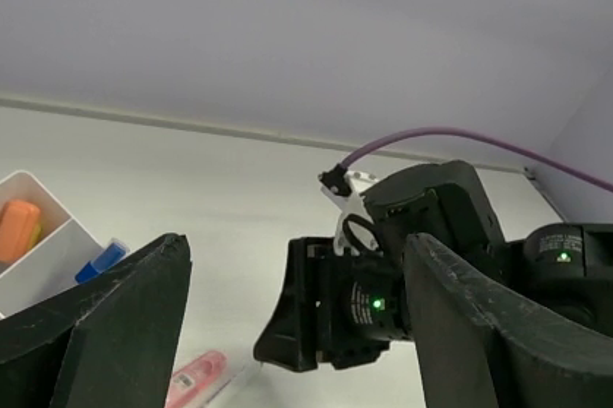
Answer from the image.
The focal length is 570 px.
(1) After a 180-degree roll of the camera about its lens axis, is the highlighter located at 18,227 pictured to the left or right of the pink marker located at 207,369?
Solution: Right
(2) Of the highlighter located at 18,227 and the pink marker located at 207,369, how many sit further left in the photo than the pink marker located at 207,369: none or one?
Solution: One
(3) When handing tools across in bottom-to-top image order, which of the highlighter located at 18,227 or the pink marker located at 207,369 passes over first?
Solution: The pink marker
